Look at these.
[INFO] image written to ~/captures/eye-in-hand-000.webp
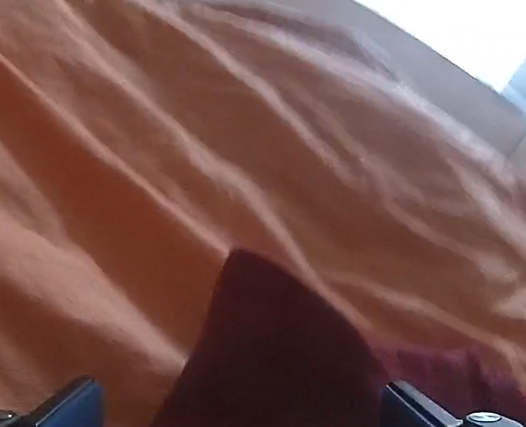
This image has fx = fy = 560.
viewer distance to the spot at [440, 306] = 33.5 cm
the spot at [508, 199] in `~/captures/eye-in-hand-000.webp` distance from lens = 52.4 cm
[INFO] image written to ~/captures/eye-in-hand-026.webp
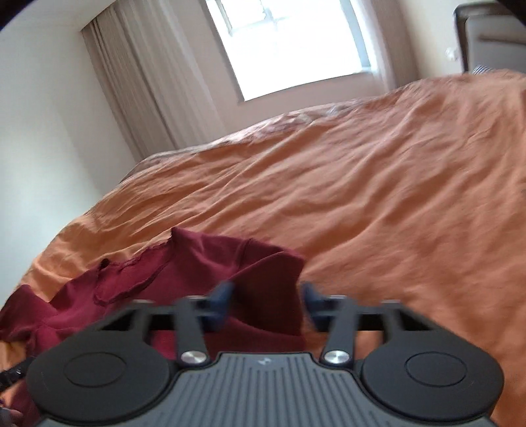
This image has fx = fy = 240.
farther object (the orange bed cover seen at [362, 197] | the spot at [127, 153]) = the spot at [127, 153]
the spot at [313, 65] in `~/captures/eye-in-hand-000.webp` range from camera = 44.2 cm
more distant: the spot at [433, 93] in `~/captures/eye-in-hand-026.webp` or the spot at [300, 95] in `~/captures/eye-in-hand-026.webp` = the spot at [300, 95] in `~/captures/eye-in-hand-026.webp`
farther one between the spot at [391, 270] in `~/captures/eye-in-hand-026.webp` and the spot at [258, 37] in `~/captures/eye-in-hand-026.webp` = the spot at [258, 37] in `~/captures/eye-in-hand-026.webp`
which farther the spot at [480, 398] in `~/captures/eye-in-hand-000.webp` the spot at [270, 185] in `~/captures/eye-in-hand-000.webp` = the spot at [270, 185] in `~/captures/eye-in-hand-000.webp`
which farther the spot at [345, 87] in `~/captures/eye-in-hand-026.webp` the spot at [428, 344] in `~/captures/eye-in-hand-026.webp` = the spot at [345, 87] in `~/captures/eye-in-hand-026.webp`
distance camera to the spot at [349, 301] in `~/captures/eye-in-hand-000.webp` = 29.9 cm
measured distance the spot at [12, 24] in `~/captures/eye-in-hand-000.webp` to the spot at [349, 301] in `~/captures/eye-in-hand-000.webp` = 23.9 cm
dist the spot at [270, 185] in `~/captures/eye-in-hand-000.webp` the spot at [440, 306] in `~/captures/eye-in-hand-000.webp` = 12.8 cm
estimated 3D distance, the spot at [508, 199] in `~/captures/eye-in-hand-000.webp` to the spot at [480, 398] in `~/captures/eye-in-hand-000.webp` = 29.8 cm
